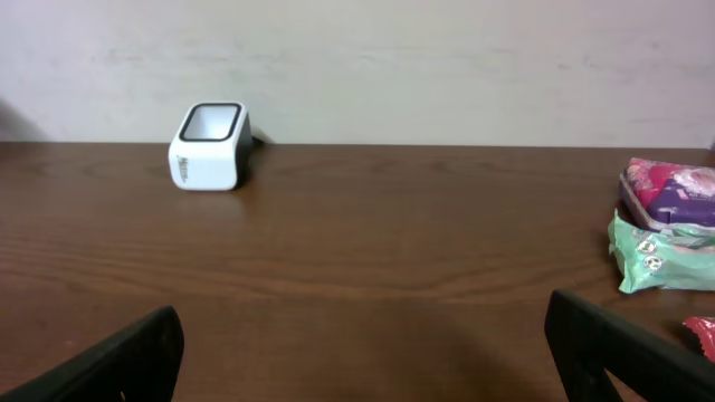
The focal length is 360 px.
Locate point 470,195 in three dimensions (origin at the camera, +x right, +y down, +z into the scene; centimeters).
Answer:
(15.2, -0.4, 47.1)

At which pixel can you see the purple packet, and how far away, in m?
[670, 191], 0.366 m

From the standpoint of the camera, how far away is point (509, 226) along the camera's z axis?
1.361ft

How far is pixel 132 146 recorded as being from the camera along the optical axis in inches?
24.10

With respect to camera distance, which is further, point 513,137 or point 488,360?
point 513,137

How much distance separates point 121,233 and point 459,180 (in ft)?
1.40

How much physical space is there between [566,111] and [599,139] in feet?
0.26

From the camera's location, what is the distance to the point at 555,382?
254 millimetres

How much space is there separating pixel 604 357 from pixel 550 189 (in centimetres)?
46.4

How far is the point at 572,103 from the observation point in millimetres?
561

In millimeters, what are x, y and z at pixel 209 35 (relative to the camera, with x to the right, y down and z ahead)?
(-212, -241, 529)

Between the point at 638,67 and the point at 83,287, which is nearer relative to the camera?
the point at 83,287

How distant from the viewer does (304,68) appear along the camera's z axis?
548 millimetres

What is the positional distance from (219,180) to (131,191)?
0.417ft

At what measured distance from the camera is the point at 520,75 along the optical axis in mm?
541

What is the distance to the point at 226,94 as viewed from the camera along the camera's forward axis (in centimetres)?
57.4

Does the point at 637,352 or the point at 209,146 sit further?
the point at 209,146

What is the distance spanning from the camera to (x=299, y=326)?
29.7 centimetres
